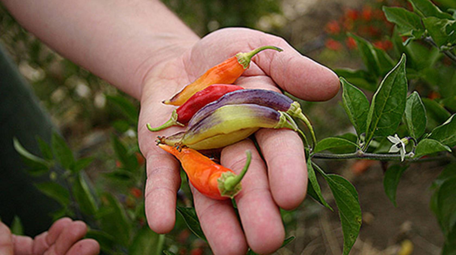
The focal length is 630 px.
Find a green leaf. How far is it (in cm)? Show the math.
Pixel: (387, 103)
Edges: (367, 143), (405, 55)
Size in the image = √((405 − 367)² + (143 − 55)²) = 96 px
True size ≈ 4.4 cm
Distance = focal length × true size ÷ size in the image = 630 × 4.4 ÷ 96 = 28.9 cm
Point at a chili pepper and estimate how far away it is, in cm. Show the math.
Pixel: (233, 124)
Edges: (160, 139), (286, 113)
Size in the image = √((286 − 160)² + (139 − 113)²) = 129 px
True size ≈ 6.2 cm
Distance = focal length × true size ÷ size in the image = 630 × 6.2 ÷ 129 = 30.3 cm
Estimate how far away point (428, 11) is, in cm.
32.6
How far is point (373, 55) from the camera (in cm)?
34.8
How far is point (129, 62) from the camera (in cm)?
41.5
